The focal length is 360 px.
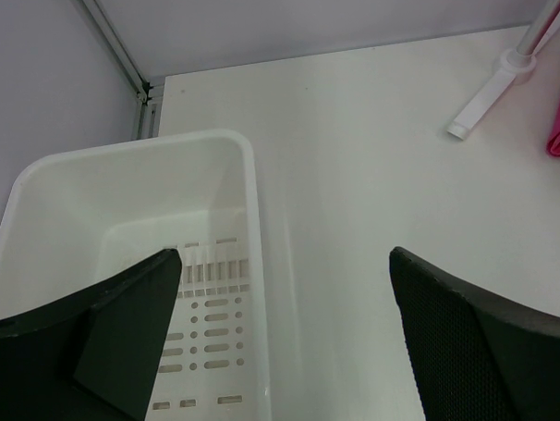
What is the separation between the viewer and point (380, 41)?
26.61 inches

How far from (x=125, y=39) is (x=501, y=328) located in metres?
0.735

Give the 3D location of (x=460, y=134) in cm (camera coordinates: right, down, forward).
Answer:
(27.0, -11.3, 53.8)

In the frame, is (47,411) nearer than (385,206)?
Yes

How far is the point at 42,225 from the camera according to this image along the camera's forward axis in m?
0.422

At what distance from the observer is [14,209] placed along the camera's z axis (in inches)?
15.31

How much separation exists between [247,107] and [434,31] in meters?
0.380

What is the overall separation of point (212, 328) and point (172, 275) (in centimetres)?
33.9

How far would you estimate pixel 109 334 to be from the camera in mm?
92

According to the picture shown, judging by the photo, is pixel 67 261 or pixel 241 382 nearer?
pixel 241 382

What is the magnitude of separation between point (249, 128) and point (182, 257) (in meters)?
0.252

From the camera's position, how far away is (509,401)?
0.070 metres

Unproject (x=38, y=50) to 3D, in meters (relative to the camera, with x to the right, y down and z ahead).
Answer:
(-0.319, -0.211, 0.470)

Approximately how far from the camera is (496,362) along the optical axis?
74 millimetres

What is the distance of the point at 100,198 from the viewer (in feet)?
1.559

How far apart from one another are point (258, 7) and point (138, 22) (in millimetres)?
210

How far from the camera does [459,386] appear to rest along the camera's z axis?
89 mm

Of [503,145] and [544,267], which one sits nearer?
[544,267]

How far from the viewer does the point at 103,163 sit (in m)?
0.423

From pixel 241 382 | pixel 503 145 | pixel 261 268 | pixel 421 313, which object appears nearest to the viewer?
pixel 421 313

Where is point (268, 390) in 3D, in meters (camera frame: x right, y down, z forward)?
(-0.009, 0.139, 0.277)

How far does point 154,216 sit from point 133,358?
445mm

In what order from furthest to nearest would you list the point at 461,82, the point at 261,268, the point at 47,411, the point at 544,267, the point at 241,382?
the point at 461,82
the point at 544,267
the point at 241,382
the point at 261,268
the point at 47,411
